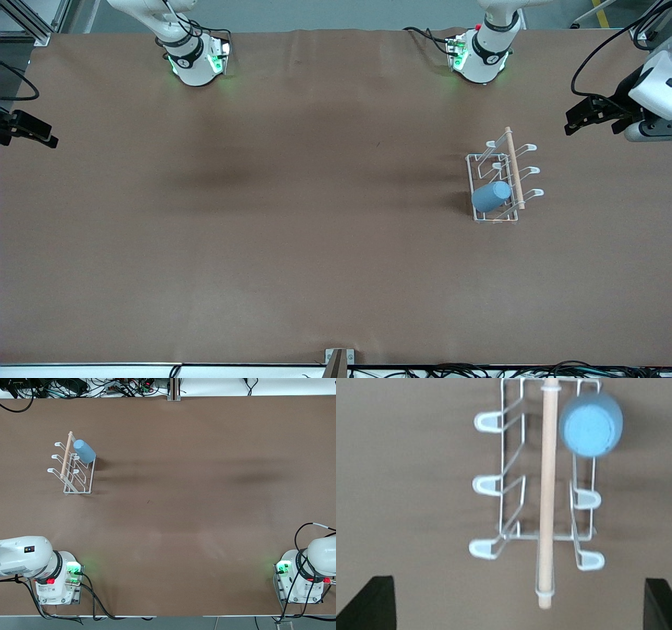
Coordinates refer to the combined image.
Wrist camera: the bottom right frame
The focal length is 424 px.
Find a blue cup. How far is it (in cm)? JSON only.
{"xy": [589, 424], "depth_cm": 42.7}
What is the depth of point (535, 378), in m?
0.57
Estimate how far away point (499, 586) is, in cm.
63.7
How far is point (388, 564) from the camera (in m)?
0.63
